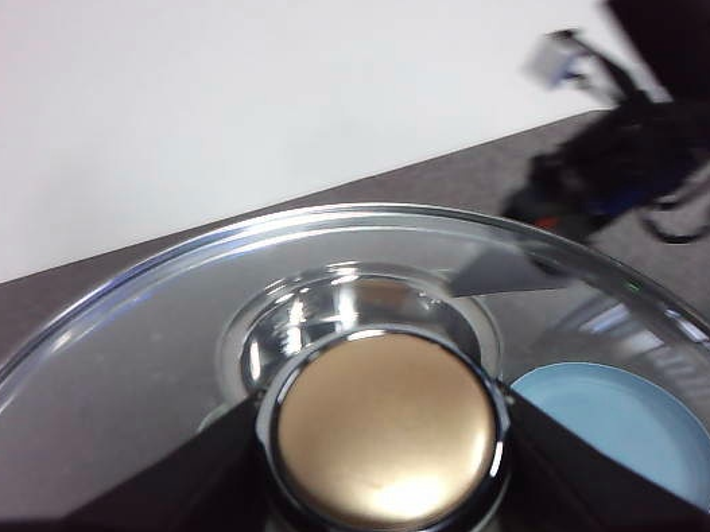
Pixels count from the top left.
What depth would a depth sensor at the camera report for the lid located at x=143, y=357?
It's about 19.6 cm away.
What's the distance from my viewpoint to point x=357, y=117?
Point x=357, y=117 sits about 96.2 cm away.
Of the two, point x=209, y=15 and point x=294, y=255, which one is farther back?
It's point x=209, y=15.
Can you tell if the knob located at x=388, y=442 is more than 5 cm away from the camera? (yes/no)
yes
